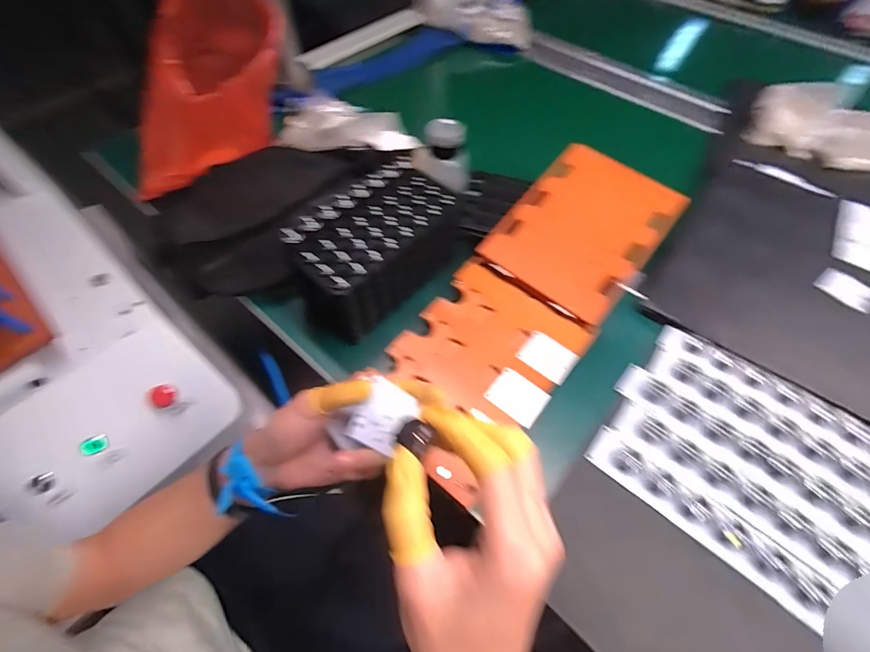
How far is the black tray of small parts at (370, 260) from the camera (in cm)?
44.8
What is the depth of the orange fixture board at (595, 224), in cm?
47.2
